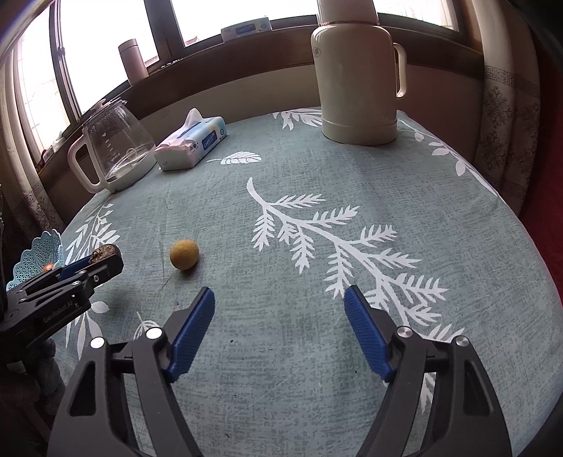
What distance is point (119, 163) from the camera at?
37.5 cm
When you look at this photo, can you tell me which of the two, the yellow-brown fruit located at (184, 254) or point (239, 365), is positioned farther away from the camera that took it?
The yellow-brown fruit located at (184, 254)
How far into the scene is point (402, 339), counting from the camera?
6.3 cm
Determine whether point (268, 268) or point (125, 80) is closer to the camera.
Point (268, 268)
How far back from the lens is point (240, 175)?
26.3 cm
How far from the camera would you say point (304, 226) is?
18.6 cm
